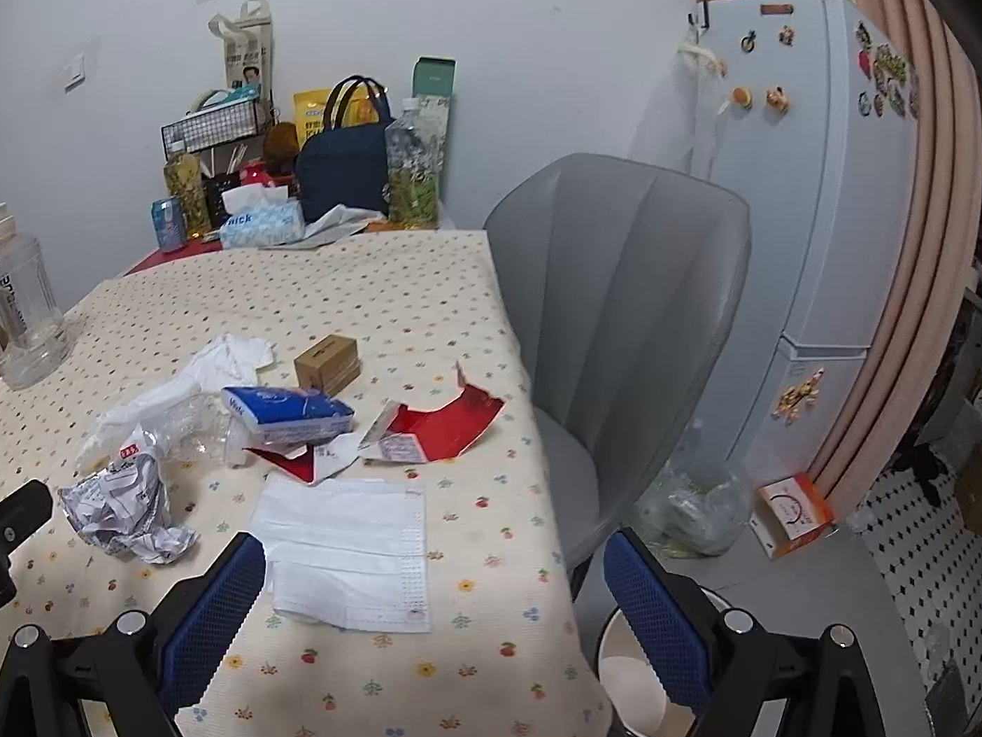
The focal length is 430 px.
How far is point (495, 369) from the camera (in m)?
0.347
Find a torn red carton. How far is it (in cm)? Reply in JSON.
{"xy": [447, 427], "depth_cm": 29.0}
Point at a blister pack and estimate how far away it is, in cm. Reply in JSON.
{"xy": [125, 511], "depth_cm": 17.6}
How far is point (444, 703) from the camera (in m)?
0.152
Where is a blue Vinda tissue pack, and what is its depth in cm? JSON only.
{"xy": [293, 413], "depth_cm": 24.6}
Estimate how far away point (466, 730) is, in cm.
14.2
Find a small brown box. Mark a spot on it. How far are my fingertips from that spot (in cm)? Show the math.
Where the fingertips would meet: at (435, 528), depth ≈ 12.9 cm
Small brown box: at (328, 361), depth ≈ 30.4 cm
Forward = object depth - fingertip depth = 30.4 - 12.9 = 17.5 cm
Right of the fingertips ≈ -7.6 cm
Down from the fingertips ≈ -7.2 cm
Distance = √(forward² + right² + down²) = √(17.5² + (-7.6)² + (-7.2)²) = 20.4 cm
